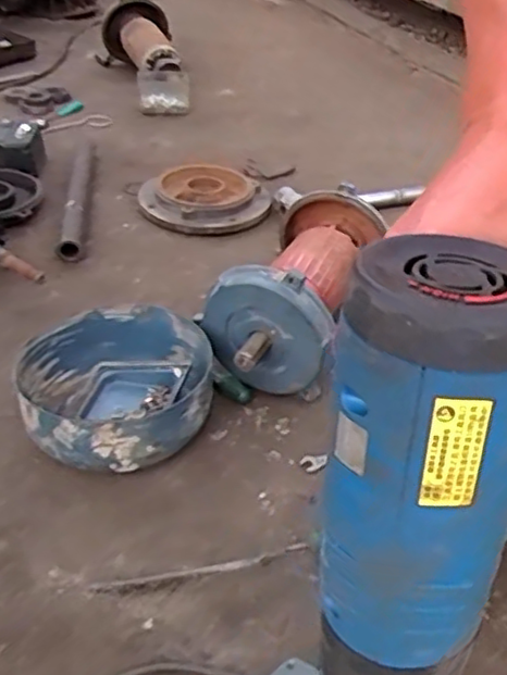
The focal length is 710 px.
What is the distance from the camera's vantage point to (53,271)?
1201mm

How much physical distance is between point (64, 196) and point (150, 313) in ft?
1.594

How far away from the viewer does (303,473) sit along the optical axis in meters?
0.847

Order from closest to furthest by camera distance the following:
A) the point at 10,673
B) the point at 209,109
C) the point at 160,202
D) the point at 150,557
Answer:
the point at 10,673 < the point at 150,557 < the point at 160,202 < the point at 209,109

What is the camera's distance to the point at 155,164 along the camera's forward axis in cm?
153.9

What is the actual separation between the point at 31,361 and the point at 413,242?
74.1 centimetres

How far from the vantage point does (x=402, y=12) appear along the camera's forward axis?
226.2 cm

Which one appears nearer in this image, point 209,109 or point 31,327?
point 31,327

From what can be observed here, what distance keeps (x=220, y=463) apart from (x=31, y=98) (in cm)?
117.8

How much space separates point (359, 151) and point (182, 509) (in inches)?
44.05

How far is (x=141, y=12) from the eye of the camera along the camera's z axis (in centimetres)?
182.1

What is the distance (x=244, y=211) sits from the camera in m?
1.333

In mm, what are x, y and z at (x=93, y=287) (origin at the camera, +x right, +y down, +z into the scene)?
(-246, -81, 1162)

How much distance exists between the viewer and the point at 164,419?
803 mm

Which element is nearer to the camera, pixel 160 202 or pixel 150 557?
pixel 150 557

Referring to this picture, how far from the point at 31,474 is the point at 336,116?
4.260 ft

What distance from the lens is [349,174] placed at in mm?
1609

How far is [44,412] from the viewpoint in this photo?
79.8 cm

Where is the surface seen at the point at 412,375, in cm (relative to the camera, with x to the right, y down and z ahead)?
(4.7, 1.1, 20.3)

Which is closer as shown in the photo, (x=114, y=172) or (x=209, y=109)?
(x=114, y=172)

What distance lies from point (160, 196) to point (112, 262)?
0.647 feet

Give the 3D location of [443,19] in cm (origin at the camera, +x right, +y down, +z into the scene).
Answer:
(61.9, -104.2, 220.7)

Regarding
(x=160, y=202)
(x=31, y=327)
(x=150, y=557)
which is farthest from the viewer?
(x=160, y=202)
